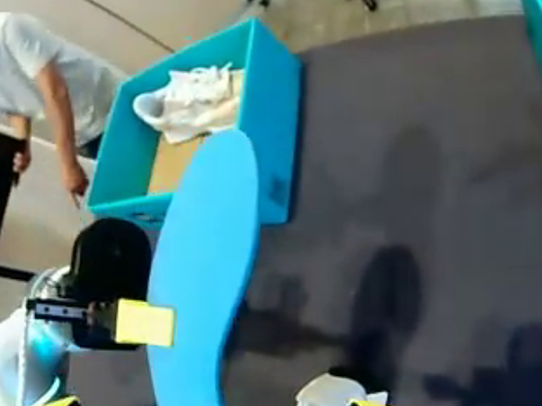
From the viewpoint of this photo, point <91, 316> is 9.4 inches away.
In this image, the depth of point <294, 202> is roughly 21.9 inches.
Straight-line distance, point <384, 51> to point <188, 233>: 19.6 inches.
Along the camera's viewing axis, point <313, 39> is 70.2 inches out.
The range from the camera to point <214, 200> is 8.1 inches.
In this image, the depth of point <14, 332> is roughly 12.3 inches.
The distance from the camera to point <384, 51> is 21.8 inches.
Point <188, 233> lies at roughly 8.4 inches from the camera.
